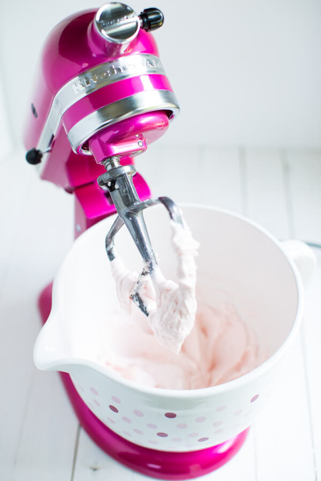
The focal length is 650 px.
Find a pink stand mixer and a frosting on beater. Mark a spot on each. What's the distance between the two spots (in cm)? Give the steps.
Pink stand mixer: pixel (101, 143), depth ≈ 56.1 cm
Frosting on beater: pixel (166, 291), depth ≈ 55.8 cm
Difference across the image ≈ 13.8 cm
Depth difference = 56.1 − 55.8 = 0.3 cm
Distance = √(difference across the image² + depth difference²) = √(13.8² + 0.3²) = 13.8 cm
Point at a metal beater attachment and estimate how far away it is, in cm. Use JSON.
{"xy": [132, 218], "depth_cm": 55.4}
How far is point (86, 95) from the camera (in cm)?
55.6
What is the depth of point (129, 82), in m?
0.55
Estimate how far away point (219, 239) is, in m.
0.75
